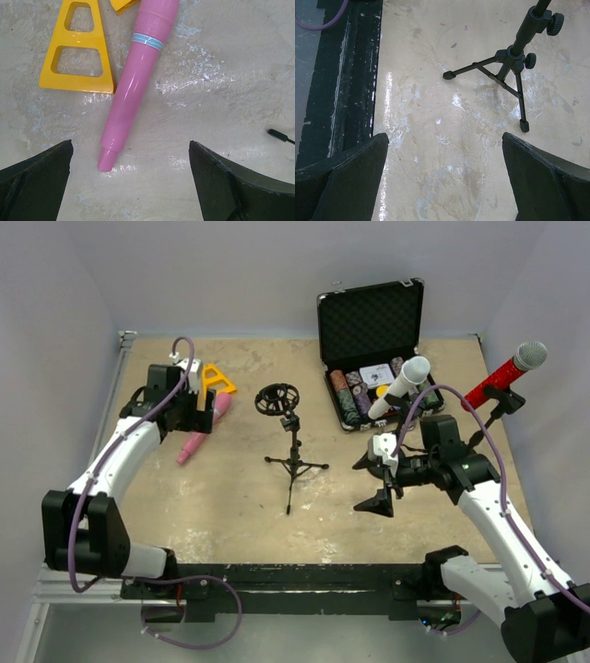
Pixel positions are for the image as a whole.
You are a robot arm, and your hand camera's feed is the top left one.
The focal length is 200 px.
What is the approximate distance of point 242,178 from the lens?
0.08m

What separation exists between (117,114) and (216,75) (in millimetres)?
137

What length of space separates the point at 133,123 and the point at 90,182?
10.7 cm

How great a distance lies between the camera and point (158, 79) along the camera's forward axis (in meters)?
0.26

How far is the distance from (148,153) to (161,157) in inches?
0.72

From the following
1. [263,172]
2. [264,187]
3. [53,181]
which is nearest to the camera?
[264,187]

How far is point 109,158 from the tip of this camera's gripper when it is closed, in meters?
0.11

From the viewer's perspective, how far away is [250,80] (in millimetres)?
261

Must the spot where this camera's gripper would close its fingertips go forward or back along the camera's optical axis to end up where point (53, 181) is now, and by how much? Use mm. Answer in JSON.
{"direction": "back", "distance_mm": 36}

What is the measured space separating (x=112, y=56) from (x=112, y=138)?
10.5cm

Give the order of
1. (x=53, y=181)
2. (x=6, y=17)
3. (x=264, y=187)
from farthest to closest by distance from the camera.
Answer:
(x=6, y=17), (x=53, y=181), (x=264, y=187)

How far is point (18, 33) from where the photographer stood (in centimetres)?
25.1

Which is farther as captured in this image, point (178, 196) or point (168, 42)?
point (178, 196)

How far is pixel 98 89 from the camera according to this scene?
0.25 m

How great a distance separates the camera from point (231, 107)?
0.27m

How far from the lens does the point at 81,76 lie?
244 millimetres

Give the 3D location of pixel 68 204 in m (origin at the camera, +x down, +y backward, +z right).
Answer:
(0.137, -0.282, -0.115)

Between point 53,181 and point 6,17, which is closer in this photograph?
point 53,181

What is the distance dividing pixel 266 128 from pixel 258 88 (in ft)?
0.18

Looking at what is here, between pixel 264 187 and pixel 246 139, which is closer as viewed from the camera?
pixel 264 187

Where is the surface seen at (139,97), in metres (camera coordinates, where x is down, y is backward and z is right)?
(-0.016, -0.237, -0.010)

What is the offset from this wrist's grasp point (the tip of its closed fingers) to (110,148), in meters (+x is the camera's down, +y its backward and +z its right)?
(0.020, -0.093, -0.032)

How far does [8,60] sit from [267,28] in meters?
0.34

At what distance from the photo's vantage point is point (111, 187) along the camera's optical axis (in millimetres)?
279

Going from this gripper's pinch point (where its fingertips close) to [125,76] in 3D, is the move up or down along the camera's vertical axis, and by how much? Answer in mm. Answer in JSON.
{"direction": "up", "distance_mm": 65}

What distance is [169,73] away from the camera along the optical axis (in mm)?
259

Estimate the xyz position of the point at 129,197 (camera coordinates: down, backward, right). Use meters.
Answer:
(0.124, -0.281, -0.026)
